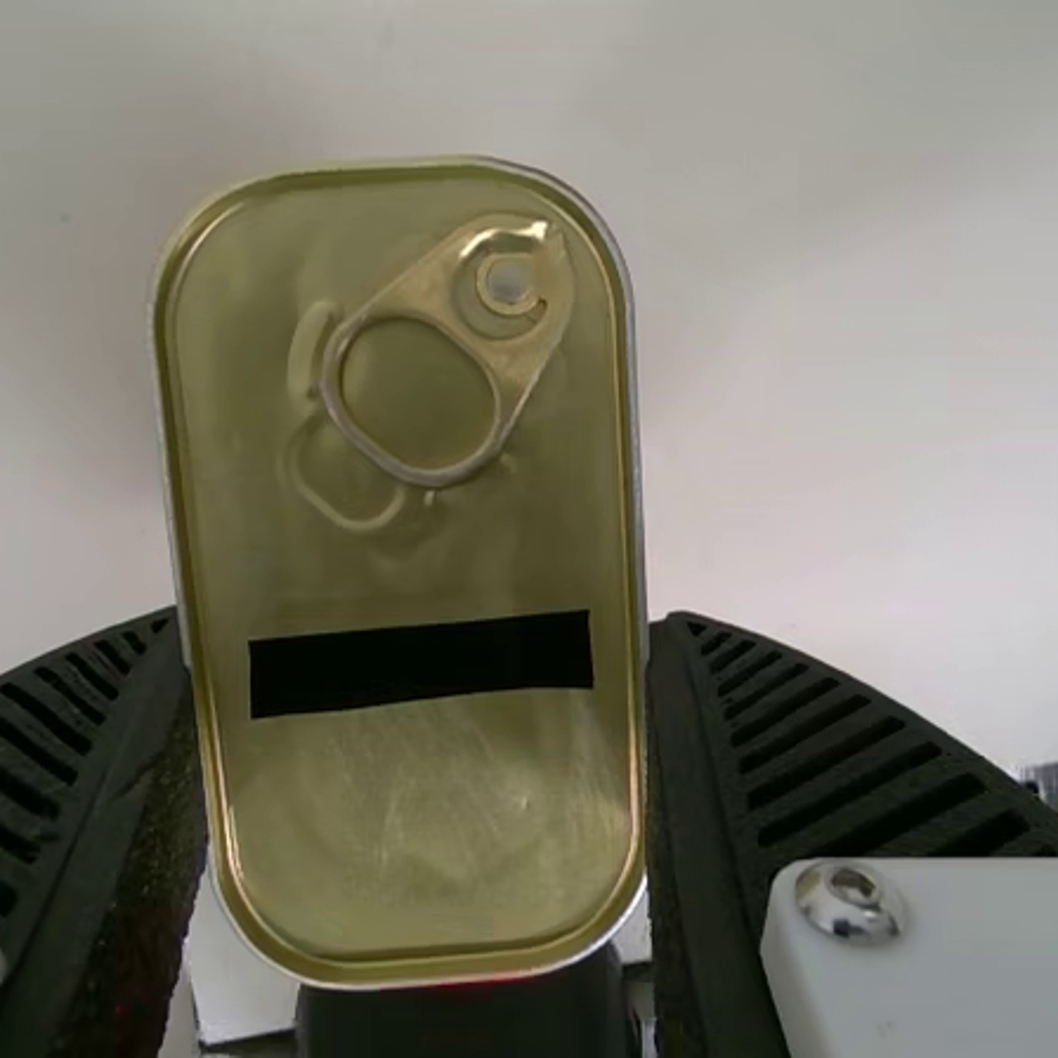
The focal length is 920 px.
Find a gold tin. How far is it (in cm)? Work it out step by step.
Pixel: (412, 541)
Edges: (380, 167), (441, 981)
Apparent span = sqrt((441 - 380)^2 + (981 - 167)^2) = 816 px
Physical span: about 10.0 cm
Distance = focal length * physical span / apparent span = 920 * 10.0 / 816 = 11.3 cm
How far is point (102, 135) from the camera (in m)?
0.21
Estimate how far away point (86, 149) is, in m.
0.21
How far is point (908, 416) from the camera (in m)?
0.25
